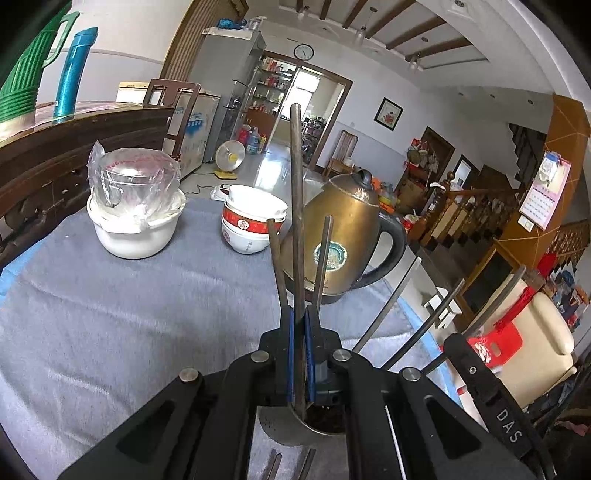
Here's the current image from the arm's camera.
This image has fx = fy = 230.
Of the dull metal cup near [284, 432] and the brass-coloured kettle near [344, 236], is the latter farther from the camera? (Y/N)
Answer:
Y
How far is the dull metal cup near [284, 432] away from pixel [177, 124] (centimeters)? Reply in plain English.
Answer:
The distance separating the dull metal cup near [284, 432] and pixel [177, 124] is roughly 155.9 cm.
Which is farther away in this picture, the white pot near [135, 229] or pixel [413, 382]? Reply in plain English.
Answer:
Seen from the camera, of the white pot near [135, 229] and pixel [413, 382] the further one is the white pot near [135, 229].
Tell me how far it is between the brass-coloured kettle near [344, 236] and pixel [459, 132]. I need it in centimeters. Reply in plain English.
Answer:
The actual distance between the brass-coloured kettle near [344, 236] and pixel [459, 132] is close to 567.9 cm.
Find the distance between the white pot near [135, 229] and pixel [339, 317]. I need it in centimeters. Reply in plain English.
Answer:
From the white pot near [135, 229] to pixel [339, 317] it is 36.5 cm.
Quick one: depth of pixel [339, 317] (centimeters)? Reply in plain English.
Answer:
The z-distance from the camera to pixel [339, 317] is 40.0 cm.
